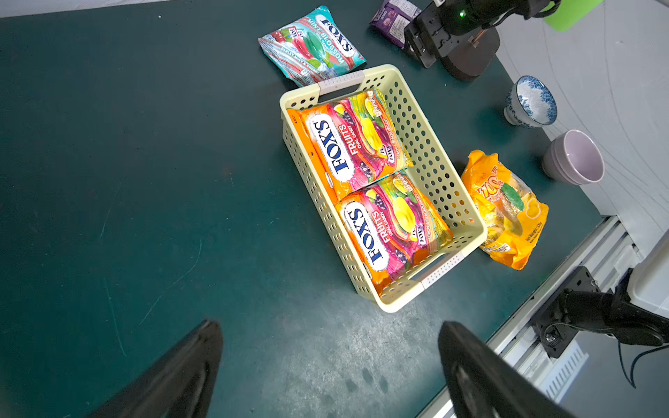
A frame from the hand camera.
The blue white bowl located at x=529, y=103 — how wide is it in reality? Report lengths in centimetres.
11.7 cm.
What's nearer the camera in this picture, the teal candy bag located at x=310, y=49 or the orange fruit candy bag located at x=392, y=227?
The orange fruit candy bag.
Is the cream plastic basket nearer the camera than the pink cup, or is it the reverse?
The cream plastic basket.
